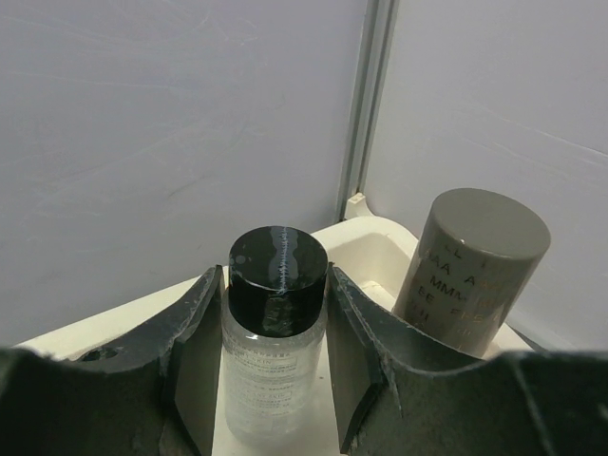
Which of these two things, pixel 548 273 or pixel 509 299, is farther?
pixel 548 273

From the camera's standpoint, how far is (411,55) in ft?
1.825

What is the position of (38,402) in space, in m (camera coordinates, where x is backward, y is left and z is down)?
(-0.036, 0.024, 0.016)

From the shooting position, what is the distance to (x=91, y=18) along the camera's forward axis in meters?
0.337

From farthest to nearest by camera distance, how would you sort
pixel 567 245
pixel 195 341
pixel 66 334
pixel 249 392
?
pixel 567 245, pixel 66 334, pixel 249 392, pixel 195 341

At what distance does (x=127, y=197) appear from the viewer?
44.5 centimetres

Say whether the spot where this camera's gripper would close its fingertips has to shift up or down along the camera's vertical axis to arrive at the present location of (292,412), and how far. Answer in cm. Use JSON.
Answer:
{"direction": "down", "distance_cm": 4.9}

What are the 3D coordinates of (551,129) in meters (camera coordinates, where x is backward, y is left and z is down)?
(-0.464, -0.271, -0.108)

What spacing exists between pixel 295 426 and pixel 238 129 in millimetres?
405

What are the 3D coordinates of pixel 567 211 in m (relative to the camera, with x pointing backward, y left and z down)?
(-0.482, -0.299, -0.019)

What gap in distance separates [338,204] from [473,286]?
0.617 m

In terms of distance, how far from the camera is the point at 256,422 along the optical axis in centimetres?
14.7

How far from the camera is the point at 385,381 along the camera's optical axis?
6.2 centimetres

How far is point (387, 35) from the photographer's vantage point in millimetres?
562

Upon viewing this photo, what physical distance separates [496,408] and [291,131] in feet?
1.790

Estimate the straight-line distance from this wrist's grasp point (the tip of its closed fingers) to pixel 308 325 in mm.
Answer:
34

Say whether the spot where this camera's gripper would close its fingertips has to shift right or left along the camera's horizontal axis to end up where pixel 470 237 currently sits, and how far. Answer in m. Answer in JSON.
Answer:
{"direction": "right", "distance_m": 0.053}

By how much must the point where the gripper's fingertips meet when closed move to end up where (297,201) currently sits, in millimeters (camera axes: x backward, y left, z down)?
(-501, 0, -58)

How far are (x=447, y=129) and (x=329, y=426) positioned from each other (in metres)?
0.472

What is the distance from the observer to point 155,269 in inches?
20.60

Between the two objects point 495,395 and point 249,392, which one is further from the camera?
point 249,392

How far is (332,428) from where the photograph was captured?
7.04 inches

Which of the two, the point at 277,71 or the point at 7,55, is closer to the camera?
the point at 7,55

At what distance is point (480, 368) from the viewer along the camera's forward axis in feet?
0.131

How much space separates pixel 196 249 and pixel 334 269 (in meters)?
0.447

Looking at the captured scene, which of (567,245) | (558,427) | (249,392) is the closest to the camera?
(558,427)
